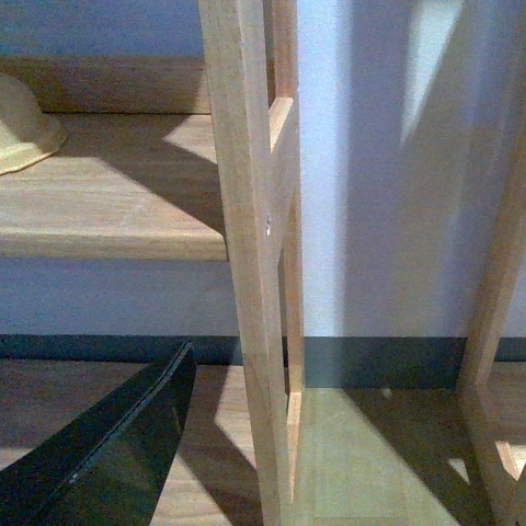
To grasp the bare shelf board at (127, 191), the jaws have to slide left.
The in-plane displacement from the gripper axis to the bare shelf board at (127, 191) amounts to 14.5 cm to the left and 3.3 cm down.
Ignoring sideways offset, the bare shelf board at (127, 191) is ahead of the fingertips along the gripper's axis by 20.6 cm.
